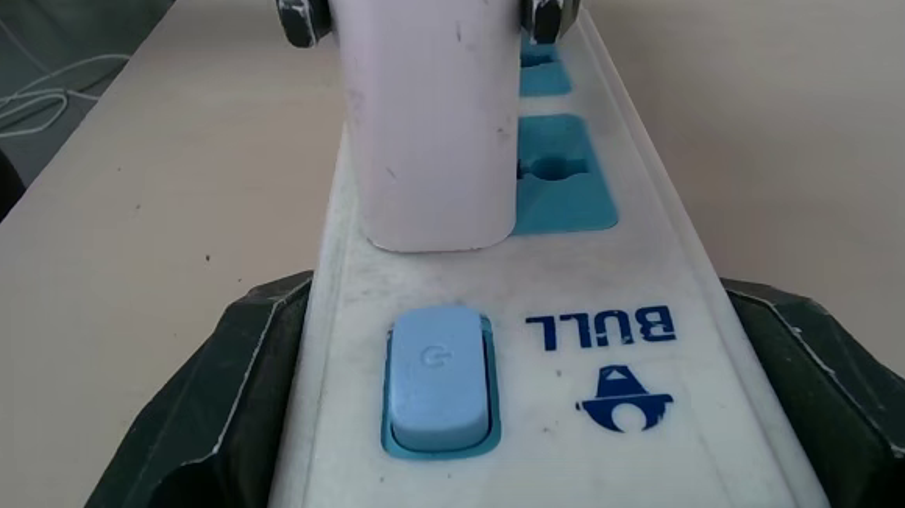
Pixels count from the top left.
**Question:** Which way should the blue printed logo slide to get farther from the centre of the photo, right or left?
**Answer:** Right.

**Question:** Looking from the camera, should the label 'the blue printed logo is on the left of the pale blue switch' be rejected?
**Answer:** Yes.

